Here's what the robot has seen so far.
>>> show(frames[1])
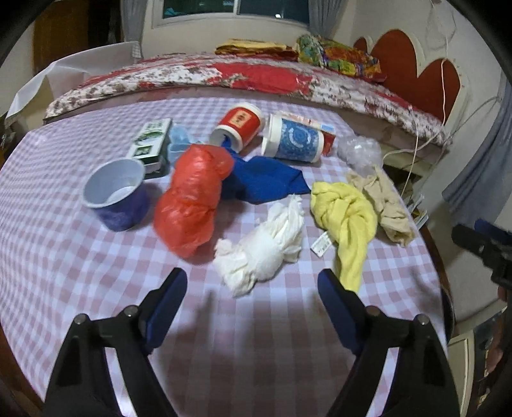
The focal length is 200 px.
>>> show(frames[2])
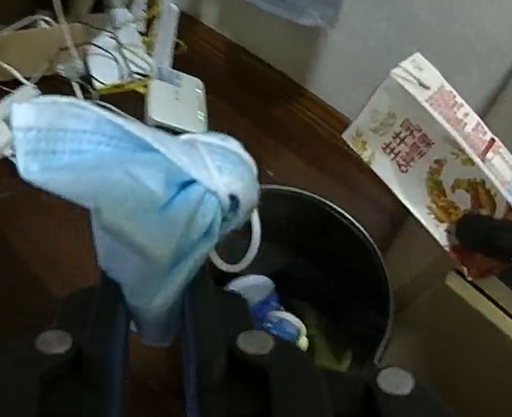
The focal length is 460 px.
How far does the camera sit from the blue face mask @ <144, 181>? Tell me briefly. Roughly 9.5 centimetres.
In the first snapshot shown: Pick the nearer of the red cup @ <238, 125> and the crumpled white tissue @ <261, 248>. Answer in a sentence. The crumpled white tissue is closer.
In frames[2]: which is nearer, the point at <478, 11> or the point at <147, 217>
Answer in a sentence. That's the point at <147, 217>.
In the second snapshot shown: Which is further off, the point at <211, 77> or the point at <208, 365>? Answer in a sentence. The point at <211, 77> is deeper.
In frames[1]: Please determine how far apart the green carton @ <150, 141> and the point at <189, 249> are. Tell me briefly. Around 19.4 centimetres.
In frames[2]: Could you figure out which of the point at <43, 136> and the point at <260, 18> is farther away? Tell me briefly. the point at <260, 18>
